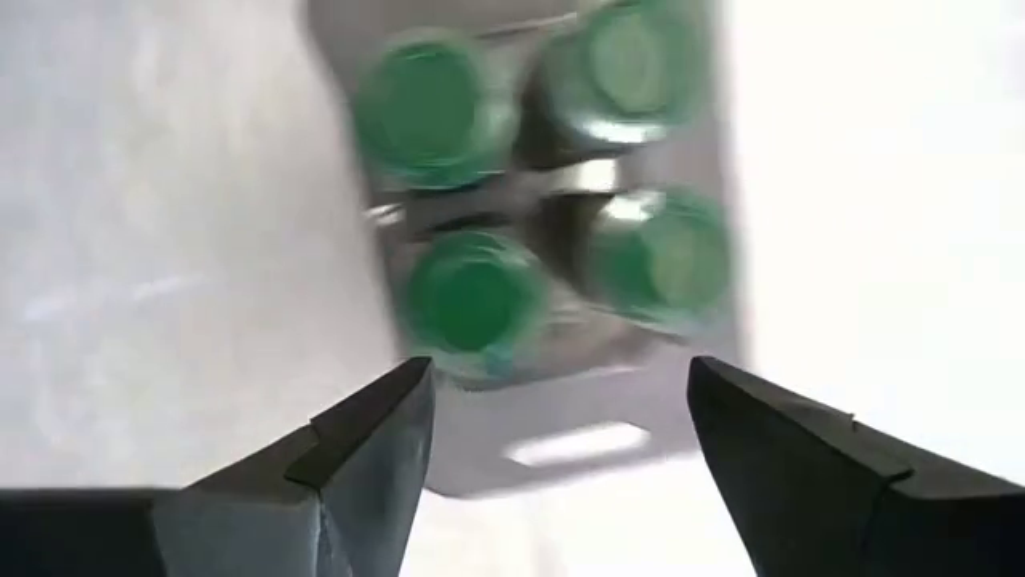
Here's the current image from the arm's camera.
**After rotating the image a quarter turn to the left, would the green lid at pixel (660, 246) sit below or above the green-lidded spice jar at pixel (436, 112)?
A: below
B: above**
B

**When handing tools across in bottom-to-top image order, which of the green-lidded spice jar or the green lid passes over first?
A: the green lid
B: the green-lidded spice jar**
A

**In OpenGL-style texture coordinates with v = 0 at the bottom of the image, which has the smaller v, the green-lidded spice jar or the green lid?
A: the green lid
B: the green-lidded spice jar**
A

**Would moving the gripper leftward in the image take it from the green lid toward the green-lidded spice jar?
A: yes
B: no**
A

